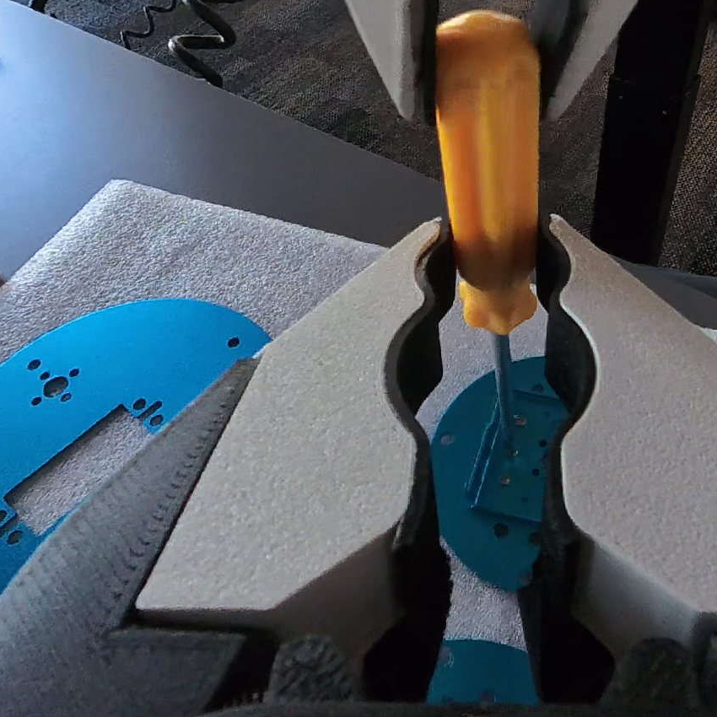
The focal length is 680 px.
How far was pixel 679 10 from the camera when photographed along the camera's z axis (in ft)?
1.731

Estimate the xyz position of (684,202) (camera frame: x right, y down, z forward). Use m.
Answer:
(0.614, -0.295, 1.157)

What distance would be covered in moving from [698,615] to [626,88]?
66.3cm

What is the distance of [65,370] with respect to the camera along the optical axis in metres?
0.270

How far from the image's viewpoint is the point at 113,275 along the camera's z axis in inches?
11.63

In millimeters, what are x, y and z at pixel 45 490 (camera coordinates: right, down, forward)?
(-93, 39, 245)

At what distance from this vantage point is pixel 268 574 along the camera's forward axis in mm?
73

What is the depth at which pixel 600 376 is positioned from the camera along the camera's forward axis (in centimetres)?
8.7

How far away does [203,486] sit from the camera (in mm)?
84

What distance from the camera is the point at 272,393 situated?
0.312ft

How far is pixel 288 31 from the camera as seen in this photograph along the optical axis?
169.3 centimetres

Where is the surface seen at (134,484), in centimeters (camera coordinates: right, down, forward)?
(-2.4, 1.3, 8.6)

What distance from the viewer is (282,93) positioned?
154.4 cm
